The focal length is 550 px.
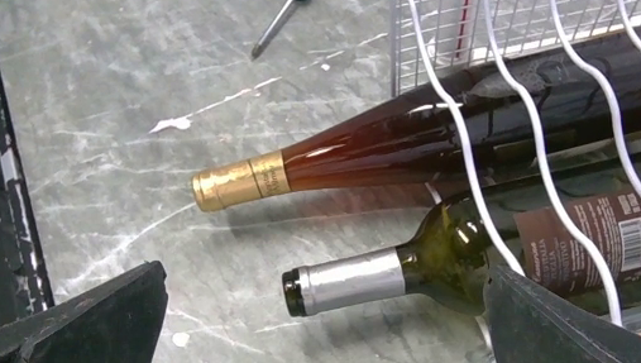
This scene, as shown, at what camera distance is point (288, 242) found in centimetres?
38.6

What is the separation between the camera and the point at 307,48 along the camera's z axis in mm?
476

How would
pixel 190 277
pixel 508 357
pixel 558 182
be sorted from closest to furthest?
pixel 508 357
pixel 558 182
pixel 190 277

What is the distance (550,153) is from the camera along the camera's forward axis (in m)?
0.344

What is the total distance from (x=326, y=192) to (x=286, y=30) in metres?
0.168

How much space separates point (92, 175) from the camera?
43.3 cm

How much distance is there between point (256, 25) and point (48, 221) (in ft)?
0.777

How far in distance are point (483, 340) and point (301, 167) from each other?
16.0 cm

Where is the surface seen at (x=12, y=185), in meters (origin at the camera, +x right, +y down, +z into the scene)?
(-0.240, 0.003, 0.435)

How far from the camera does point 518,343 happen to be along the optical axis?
0.116 meters

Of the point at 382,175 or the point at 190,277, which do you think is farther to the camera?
the point at 190,277

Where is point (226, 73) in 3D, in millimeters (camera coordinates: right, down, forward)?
(-78, -90, 471)

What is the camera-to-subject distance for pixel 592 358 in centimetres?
8.1

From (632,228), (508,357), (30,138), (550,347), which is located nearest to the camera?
(550,347)

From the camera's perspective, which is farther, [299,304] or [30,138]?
[30,138]

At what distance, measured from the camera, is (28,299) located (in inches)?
15.14

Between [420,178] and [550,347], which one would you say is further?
[420,178]

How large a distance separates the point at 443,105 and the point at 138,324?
0.259 metres

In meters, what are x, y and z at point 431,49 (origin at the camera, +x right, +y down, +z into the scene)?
(0.079, -0.093, 0.391)

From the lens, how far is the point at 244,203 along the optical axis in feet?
1.207

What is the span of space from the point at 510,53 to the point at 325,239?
0.662 feet

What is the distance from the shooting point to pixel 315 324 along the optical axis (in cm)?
35.4

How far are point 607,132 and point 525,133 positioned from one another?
0.054 meters
